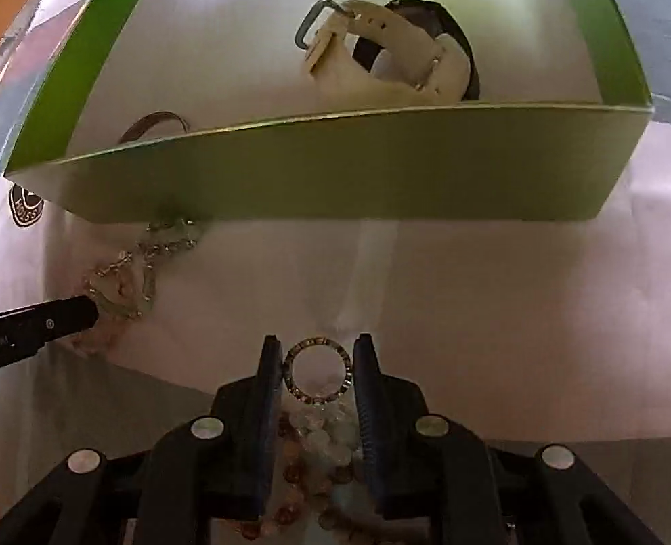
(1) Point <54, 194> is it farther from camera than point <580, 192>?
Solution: yep
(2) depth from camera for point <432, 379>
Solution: 143 mm
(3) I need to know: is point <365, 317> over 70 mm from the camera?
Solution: yep
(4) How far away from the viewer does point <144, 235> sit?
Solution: 206 mm
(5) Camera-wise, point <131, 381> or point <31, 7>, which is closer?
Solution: point <131, 381>
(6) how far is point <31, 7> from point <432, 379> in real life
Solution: 784 mm
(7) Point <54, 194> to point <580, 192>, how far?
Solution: 237 mm
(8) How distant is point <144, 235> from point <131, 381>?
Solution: 77 mm
